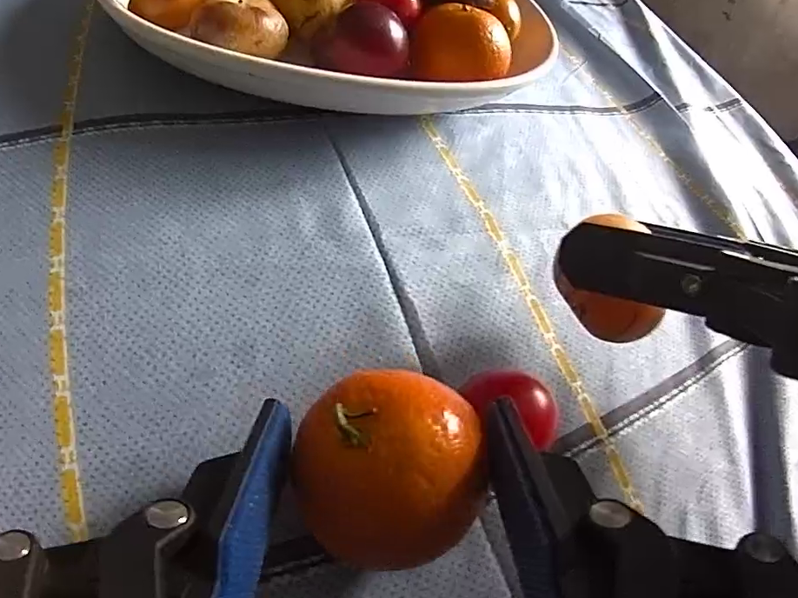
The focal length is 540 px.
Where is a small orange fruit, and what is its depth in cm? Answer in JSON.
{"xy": [386, 453], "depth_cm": 9.9}
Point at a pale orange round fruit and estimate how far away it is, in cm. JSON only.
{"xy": [613, 319], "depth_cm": 14.4}
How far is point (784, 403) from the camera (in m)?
0.189
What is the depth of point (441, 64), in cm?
21.8
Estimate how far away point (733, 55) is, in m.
1.192
